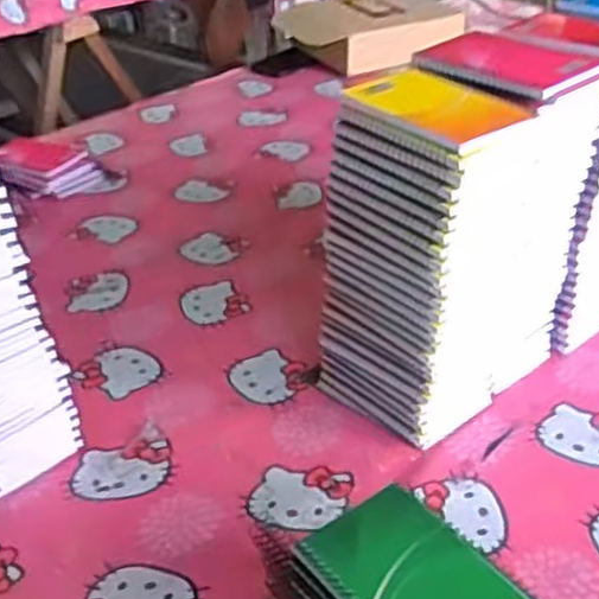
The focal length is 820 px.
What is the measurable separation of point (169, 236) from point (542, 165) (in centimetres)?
56.8

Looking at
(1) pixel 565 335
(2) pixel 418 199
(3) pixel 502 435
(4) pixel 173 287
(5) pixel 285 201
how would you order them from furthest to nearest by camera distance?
(5) pixel 285 201 → (4) pixel 173 287 → (1) pixel 565 335 → (3) pixel 502 435 → (2) pixel 418 199

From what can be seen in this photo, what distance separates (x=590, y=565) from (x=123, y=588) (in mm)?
346

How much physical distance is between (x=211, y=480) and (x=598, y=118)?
0.432 meters

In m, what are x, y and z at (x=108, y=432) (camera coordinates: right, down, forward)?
(-0.173, 0.121, 0.741)

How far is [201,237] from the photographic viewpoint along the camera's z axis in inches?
41.47

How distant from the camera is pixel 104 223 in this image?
1.109 meters

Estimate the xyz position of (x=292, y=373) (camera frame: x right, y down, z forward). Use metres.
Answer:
(-0.007, 0.073, 0.802)

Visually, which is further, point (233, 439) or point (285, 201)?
point (285, 201)

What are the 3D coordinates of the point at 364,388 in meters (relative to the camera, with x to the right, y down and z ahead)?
(0.059, 0.080, 0.727)

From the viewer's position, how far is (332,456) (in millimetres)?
699

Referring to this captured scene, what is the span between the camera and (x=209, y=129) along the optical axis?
1.373 metres

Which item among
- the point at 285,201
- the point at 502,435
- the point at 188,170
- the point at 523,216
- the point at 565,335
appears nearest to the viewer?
the point at 523,216

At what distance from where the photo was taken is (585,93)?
62.6 centimetres

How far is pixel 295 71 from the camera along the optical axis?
1.555 meters

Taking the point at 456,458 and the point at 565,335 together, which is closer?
the point at 456,458

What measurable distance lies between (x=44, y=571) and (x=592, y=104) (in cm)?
55.2

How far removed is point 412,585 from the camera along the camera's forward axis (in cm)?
44.5

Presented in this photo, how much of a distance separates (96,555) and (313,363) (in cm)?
28.5

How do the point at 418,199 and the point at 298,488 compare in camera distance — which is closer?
the point at 418,199

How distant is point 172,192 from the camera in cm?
118.5

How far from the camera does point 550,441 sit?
2.299 ft

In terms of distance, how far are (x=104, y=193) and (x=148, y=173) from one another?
0.075m
